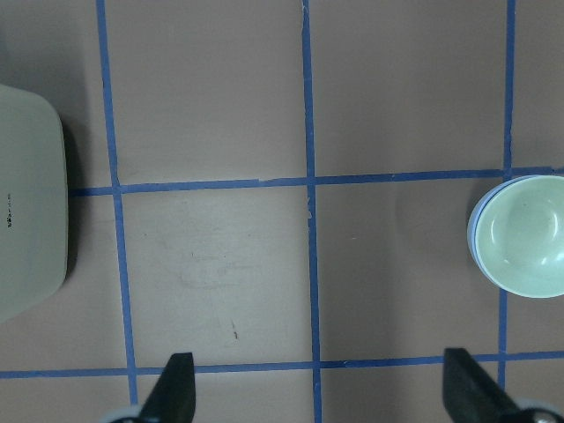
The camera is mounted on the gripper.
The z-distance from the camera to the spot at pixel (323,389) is 53.5 cm.
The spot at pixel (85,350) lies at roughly 53.2 cm from the camera.
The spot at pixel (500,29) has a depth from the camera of 48.0 cm.
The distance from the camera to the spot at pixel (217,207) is 50.7 cm.
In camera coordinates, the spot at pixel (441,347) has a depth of 52.8 cm.
